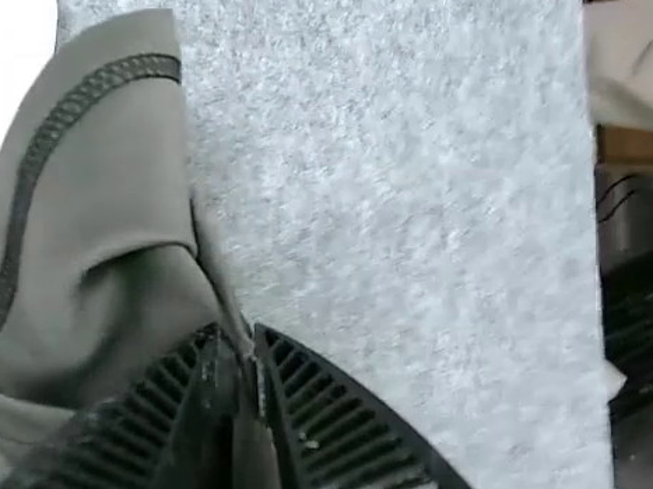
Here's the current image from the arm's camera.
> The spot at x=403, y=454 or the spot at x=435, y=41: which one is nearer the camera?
spot at x=403, y=454
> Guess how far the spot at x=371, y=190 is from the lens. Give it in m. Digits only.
0.278
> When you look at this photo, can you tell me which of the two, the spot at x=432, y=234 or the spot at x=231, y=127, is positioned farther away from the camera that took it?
spot at x=432, y=234
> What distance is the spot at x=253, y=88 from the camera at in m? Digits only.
0.249
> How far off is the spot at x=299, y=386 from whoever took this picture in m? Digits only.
0.112
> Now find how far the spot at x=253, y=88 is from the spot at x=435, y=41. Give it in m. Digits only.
0.088
